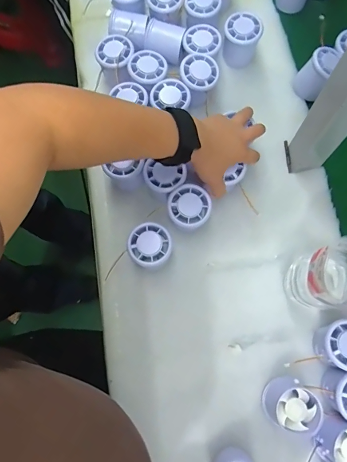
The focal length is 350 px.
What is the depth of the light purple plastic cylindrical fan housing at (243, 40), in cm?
55.1
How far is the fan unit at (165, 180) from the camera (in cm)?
48.8
